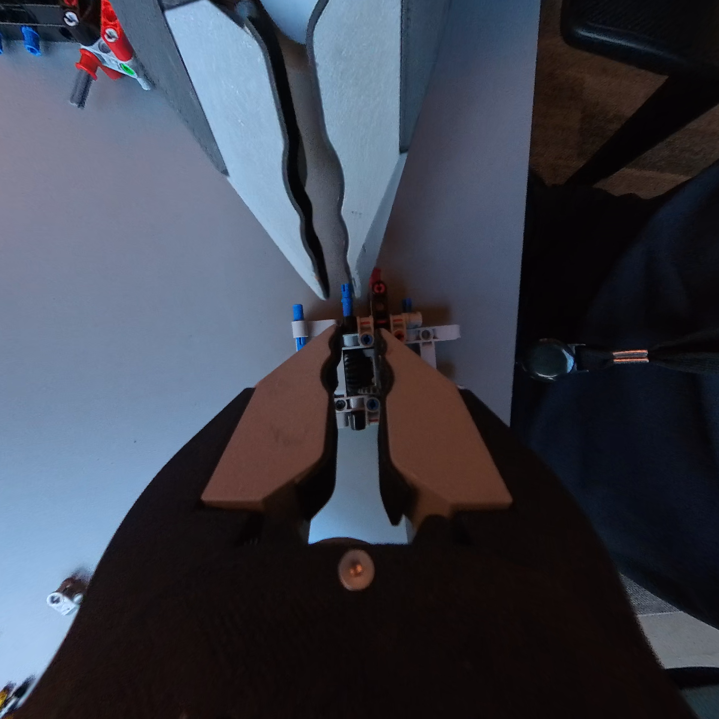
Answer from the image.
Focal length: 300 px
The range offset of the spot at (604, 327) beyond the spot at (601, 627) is 154 millimeters.
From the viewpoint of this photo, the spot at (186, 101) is 95 millimeters away.
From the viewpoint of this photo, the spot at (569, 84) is 900 millimeters away.
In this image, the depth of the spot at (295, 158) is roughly 114 millimeters.
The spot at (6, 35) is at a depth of 140 millimeters.
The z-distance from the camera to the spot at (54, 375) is 154 millimeters.
